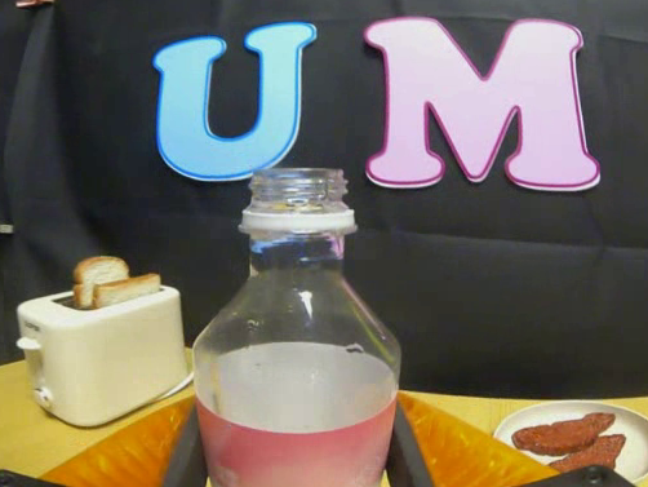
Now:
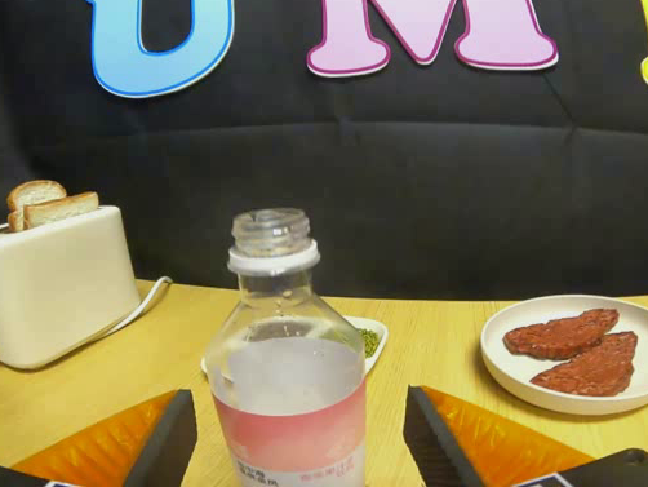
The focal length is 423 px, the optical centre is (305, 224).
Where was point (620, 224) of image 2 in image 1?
[633, 332]
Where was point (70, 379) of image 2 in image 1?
hidden
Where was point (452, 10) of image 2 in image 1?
[507, 127]
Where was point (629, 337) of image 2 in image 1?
[618, 439]
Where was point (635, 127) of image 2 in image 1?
out of view
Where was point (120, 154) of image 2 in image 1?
[177, 230]
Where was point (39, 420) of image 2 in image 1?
hidden
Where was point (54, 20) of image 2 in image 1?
[118, 75]
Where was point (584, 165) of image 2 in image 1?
[608, 280]
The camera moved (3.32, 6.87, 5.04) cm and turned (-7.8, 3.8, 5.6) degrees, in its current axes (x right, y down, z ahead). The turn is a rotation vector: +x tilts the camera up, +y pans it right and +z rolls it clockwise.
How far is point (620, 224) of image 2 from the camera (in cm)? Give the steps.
In image 1: (633, 332)
Lens distortion: too large to triangulate
Estimated depth ≈ 44.9 cm
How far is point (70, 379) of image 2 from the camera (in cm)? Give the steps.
In image 1: hidden, so can't triangulate
Estimated depth ≈ 34.5 cm
